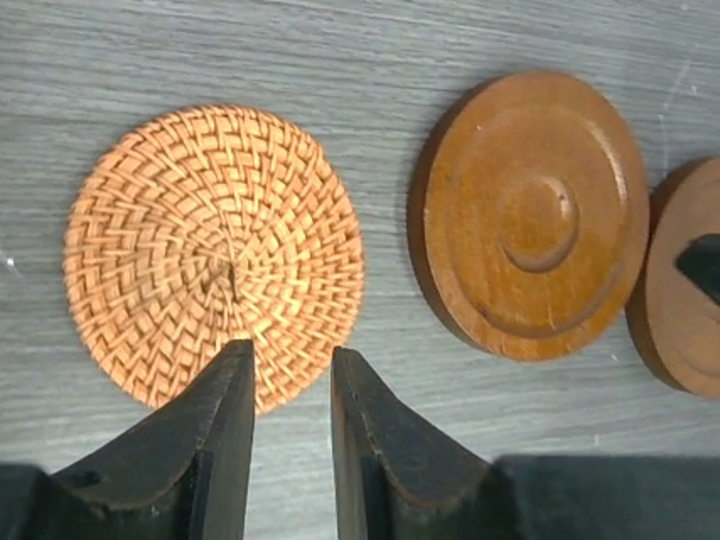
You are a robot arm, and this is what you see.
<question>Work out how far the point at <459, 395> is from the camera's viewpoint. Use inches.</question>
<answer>10.1 inches</answer>
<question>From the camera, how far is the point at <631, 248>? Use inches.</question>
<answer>11.0 inches</answer>
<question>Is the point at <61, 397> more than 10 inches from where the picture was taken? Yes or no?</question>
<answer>No</answer>
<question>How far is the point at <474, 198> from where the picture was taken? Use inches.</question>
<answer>9.6 inches</answer>
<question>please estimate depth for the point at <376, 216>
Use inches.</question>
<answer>9.3 inches</answer>
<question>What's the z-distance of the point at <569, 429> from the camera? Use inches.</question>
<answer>11.2 inches</answer>
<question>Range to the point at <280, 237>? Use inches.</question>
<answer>8.3 inches</answer>
